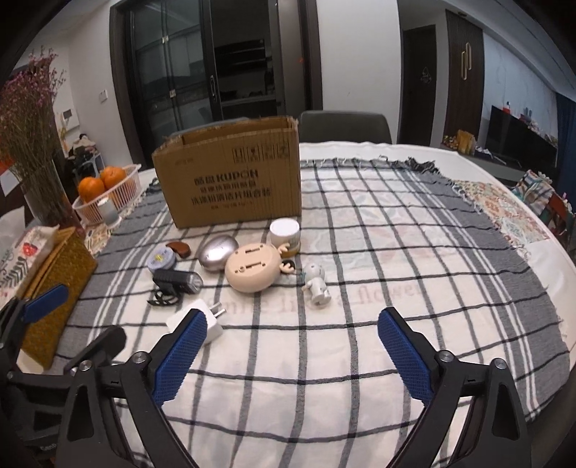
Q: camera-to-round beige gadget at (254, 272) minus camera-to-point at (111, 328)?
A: 15.1 centimeters
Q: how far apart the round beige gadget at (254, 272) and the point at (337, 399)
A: 16.1 centimeters
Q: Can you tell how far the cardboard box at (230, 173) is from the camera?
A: 31.1 centimeters
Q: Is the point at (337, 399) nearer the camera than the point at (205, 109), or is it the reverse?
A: the point at (337, 399)
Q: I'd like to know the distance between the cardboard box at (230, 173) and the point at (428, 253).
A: 32.3 centimeters
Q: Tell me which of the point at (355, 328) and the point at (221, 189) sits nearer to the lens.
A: the point at (355, 328)
